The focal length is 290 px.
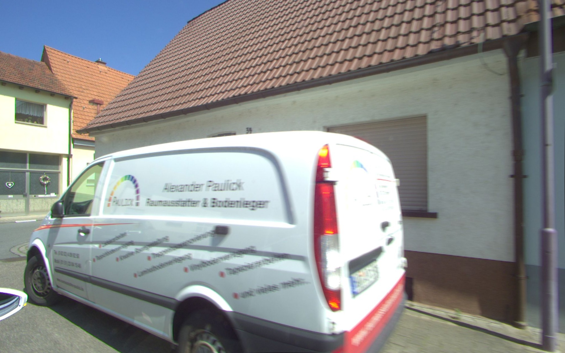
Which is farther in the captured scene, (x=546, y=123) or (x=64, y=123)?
(x=64, y=123)

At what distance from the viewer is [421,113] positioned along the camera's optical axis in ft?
13.1

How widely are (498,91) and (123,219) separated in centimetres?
440

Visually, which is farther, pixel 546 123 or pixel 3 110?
pixel 3 110

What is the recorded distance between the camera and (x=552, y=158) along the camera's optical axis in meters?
2.82

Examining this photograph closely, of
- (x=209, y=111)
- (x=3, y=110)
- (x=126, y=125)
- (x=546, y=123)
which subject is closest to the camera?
(x=546, y=123)

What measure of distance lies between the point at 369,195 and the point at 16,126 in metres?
19.2

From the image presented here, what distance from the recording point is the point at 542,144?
3.31 m

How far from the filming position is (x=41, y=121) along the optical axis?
51.9 ft

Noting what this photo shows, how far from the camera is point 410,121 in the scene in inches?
165

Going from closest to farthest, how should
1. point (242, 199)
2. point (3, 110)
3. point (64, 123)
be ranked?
point (242, 199) < point (3, 110) < point (64, 123)

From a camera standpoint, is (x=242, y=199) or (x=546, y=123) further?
(x=546, y=123)

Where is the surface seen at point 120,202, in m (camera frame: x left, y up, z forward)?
(1.52, -0.18, 2.71)

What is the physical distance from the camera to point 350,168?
1838 mm

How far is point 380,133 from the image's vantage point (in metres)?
4.44

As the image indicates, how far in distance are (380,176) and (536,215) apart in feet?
7.82

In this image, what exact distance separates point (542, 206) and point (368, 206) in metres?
2.75

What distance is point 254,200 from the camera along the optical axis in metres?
1.76

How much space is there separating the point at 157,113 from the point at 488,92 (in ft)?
21.6

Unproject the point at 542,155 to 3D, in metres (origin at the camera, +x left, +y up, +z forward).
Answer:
(-2.97, 0.29, 3.30)

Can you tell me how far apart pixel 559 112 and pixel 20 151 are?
2060 cm

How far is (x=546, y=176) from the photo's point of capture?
3.29 m

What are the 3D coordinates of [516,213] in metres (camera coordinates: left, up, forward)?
(-2.76, -0.35, 3.40)
